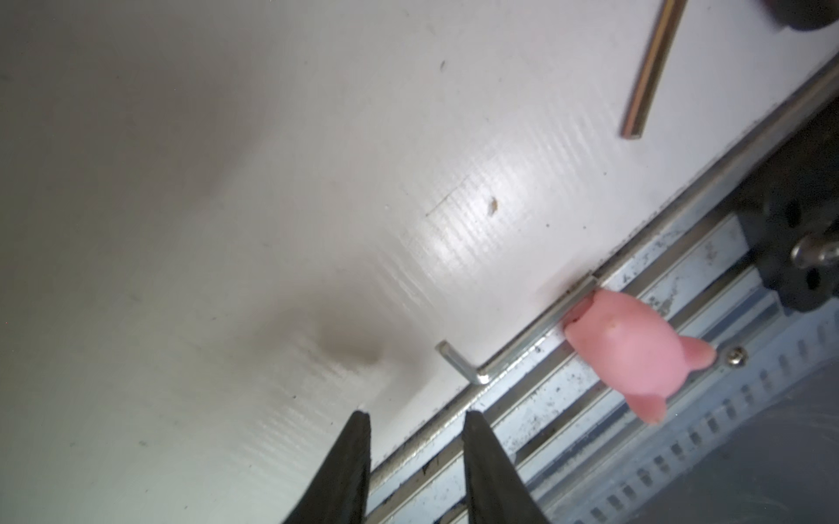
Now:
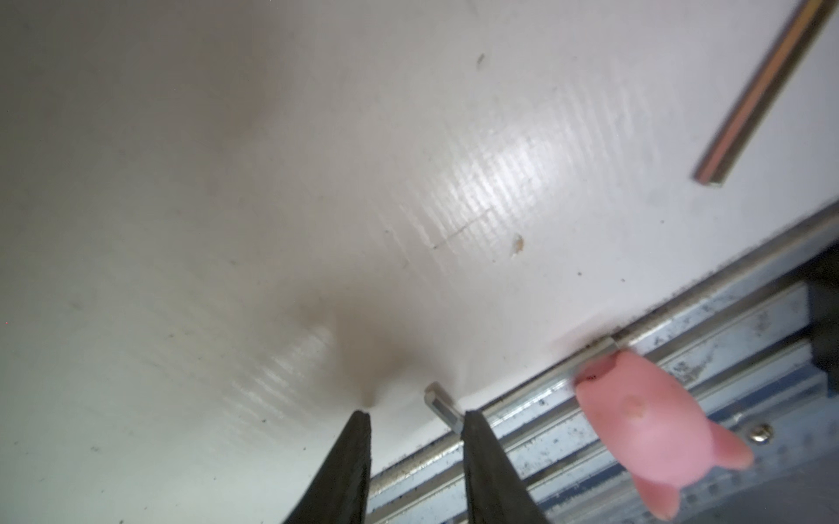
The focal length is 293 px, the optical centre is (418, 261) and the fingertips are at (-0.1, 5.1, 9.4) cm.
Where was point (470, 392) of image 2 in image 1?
[475, 346]
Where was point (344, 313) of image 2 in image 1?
[357, 284]
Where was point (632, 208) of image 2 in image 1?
[578, 166]
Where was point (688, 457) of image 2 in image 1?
[664, 365]
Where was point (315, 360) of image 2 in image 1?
[336, 333]
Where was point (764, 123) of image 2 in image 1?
[661, 87]
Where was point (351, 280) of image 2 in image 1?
[361, 253]
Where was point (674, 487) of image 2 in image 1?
[661, 396]
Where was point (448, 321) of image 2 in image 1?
[446, 279]
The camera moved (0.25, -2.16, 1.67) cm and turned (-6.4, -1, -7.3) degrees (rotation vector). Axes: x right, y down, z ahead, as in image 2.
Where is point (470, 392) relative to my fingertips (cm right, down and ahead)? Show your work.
In image 1: (475, 346)
Lens distortion: small
Without the rotation = (475, 346) rotated by (6.4, 1, 7.3) degrees = (470, 318)
Parallax in y = 318 - 392 = -74 px
Pixels from centre = 318 - 261 = 57 px
Depth = (focal length · move down - pixels from centre · move ahead) / parallax = (293 · (-2.16) - 57 · 1.67) / (-74) = (-632.88 - 95.19) / (-74) = -728.07 / (-74) = 9.8 cm
Right of the camera ≈ 1.7 cm
Down from the camera ≈ 4.1 cm
Offset = (right, down, depth) - fingertips = (1.7, 4.1, 9.8) - (-0.1, 5.1, 9.4) = (1.8, -1.0, 0.4) cm
Between the fingers? maybe
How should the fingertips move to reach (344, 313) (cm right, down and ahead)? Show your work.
In image 1: (357, 284)
Lens distortion: small
Without the rotation = (357, 284) rotated by (6.4, 1, 7.3) degrees = (362, 244)
Parallax in y = 244 - 313 = -69 px
Pixels from centre = 244 - 261 = -17 px
Depth = (focal length · move down - pixels from centre · move ahead) / parallax = (293 · (-2.16) - (-17) · 1.67) / (-69) = (-632.88 - (-28.39)) / (-69) = -604.49 / (-69) = 8.8 cm
Right of the camera ≈ -2.2 cm
Down from the camera ≈ 1.4 cm
Offset = (right, down, depth) - fingertips = (-2.2, 1.4, 8.8) - (-0.1, 5.1, 9.4) = (-2.1, -3.7, -0.6) cm
Between the fingers? no
